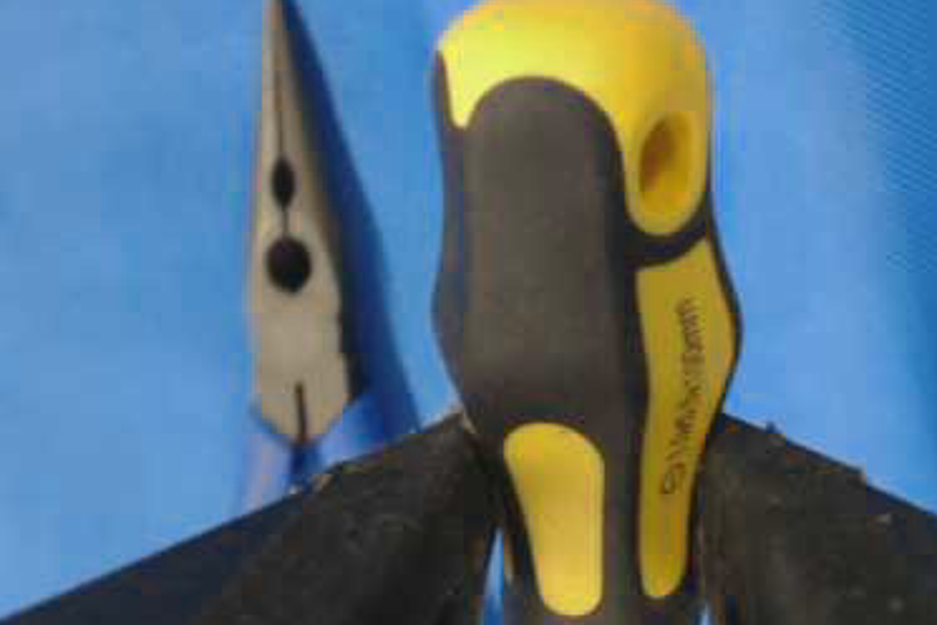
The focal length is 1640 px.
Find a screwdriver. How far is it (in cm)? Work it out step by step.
Location: (578, 404)
Edge pixels: (459, 403), (721, 403)
Size in pixels = 721 - 459 = 262 px
Real size ≈ 2.1 cm
Depth = focal length · real size / size in pixels = 1640 · 2.1 / 262 = 13.1 cm
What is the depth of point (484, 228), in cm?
11.8
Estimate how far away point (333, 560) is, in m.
0.109
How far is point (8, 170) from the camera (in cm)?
28.4
